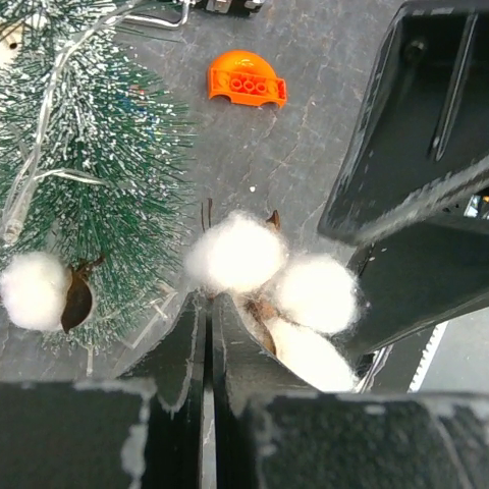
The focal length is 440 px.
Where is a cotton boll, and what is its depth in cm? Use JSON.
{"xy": [312, 289], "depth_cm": 15.8}
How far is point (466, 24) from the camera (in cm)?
13.0
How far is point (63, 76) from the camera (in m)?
0.149
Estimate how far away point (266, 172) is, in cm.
54.4
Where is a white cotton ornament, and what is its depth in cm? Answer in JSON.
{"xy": [33, 277], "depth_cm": 19.3}
